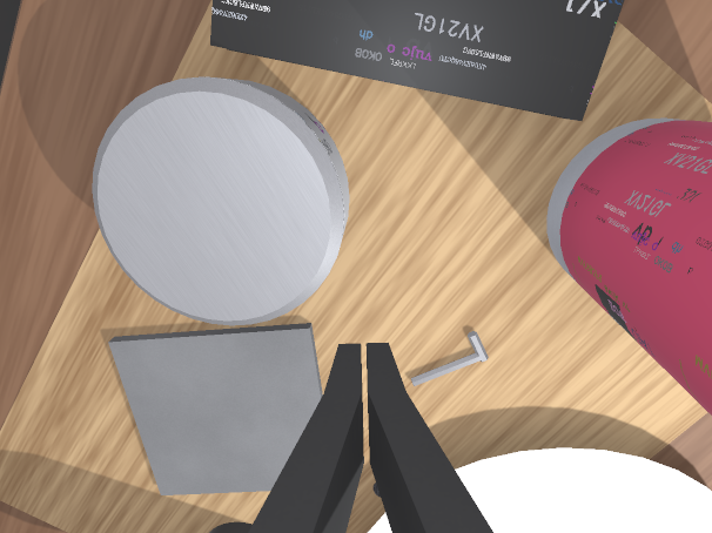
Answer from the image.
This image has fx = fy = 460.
Prompt: What distance is the can located at [221, 198] from the camera at?
Response: Close to 14.9 cm.

Prompt: The hex key located at [456, 364] closer than point [660, 224]? Reply YES or NO.
Response: NO

Prompt: how far is the tile located at [220, 403] from the hex key located at [456, 364] in real life
Response: Estimated: 11.1 cm.

Prompt: Report the depth value at point [112, 494].
Response: Roughly 24.7 cm.

Prompt: Estimate the real-world distance between the can located at [221, 198] and point [98, 356].
Response: Straight line: 12.0 cm.

Prompt: Which is nearest the camera out of the tile located at [220, 403] and point [146, 0]?
Response: That's point [146, 0].

Prompt: Camera-to-point [40, 370] range?
Response: That's 22.0 cm.

Prompt: What's the range from the camera to point [649, 17]?
Response: That's 15.5 cm.

